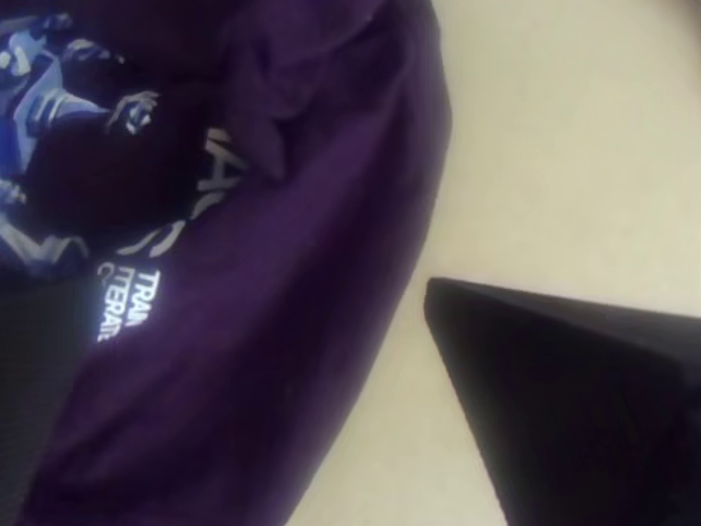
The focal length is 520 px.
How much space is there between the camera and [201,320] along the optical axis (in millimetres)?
169

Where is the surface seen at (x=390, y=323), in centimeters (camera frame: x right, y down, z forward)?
(1.5, 2.3, 19.7)

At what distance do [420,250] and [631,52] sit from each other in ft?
0.560

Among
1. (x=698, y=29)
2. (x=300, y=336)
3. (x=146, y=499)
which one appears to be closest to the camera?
(x=146, y=499)

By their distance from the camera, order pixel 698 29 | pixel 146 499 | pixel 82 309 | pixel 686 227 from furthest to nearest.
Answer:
pixel 698 29, pixel 686 227, pixel 146 499, pixel 82 309

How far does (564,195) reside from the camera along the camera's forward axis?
0.220 m

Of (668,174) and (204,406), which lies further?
(668,174)

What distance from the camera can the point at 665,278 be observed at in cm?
20.7

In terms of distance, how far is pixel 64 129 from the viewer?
218 mm

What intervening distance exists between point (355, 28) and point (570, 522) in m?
0.182

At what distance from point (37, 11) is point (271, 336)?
0.805 feet

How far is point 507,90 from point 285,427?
0.180 metres

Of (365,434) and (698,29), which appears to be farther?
(698,29)

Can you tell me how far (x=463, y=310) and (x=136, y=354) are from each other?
11.1cm

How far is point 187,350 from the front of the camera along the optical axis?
168 mm

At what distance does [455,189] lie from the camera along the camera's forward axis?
0.729ft

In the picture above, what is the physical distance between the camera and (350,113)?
18.4cm

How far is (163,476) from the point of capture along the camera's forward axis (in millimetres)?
154

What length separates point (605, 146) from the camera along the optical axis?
0.226 meters

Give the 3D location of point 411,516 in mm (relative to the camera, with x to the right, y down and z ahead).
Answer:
(26, 99, 185)

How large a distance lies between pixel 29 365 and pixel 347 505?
145 mm

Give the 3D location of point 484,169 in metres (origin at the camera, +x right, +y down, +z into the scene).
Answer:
(0.060, -0.039, 0.225)

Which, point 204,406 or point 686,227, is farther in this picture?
point 686,227
